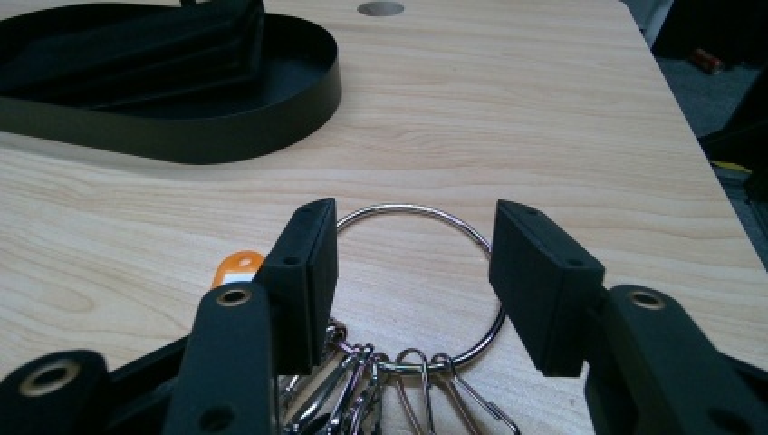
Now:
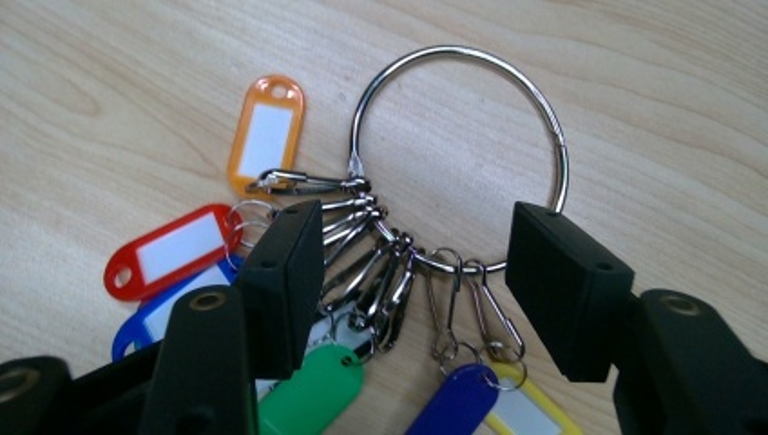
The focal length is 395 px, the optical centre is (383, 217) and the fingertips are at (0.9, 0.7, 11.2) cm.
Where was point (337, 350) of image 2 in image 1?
out of view
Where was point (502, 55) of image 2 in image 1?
[421, 203]
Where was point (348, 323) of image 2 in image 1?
out of view
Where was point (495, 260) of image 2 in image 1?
[459, 352]
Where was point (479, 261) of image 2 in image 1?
[445, 355]
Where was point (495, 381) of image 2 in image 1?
out of view
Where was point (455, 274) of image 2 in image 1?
[424, 372]
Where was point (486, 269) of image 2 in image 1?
[453, 361]
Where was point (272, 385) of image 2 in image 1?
out of view
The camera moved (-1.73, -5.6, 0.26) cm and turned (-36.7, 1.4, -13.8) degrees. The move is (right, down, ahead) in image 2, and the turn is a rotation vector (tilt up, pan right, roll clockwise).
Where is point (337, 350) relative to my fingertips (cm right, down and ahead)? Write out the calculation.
Same point in image 1: out of view, so can't triangulate
Depth by eye ≈ 12.9 cm
Right of the camera = (x - centre x) * depth / focal length = (337 - 383) * 12.9 / 395 = -1.5 cm
Down from the camera = (y - centre y) * depth / focal length = (350 - 217) * 12.9 / 395 = 4.3 cm
Offset = (right, down, depth) - fingertips = (-1.5, 4.3, 12.9) - (0.9, 0.7, 11.2) = (-2.4, 3.6, 1.7) cm
Between the fingers? no
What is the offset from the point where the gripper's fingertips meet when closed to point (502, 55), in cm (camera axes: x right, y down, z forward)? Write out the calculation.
Same point in image 1: (421, 203)
Lens distortion: small
With the camera's turn undone = (421, 203) rotated by (36.7, -1.4, 13.8) degrees = (460, -83)
Parallax in y = -83 - 55 = -138 px
Pixels from centre = -83 - 217 = -300 px
Depth = (focal length * move down - pixels from centre * move ahead) / parallax = (395 * (-5.6) - (-300) * 0.26) / (-138) = (-2212 - (-78)) / (-138) = -2134 / (-138) = 15.5 cm
Right of the camera = (x - centre x) * depth / focal length = (502 - 383) * 15.5 / 395 = 4.7 cm
Down from the camera = (y - centre y) * depth / focal length = (55 - 217) * 15.5 / 395 = -6.4 cm
Offset = (right, down, depth) - fingertips = (4.7, -6.4, 15.5) - (0.9, 0.7, 11.2) = (3.8, -7.1, 4.3) cm
Between the fingers? no
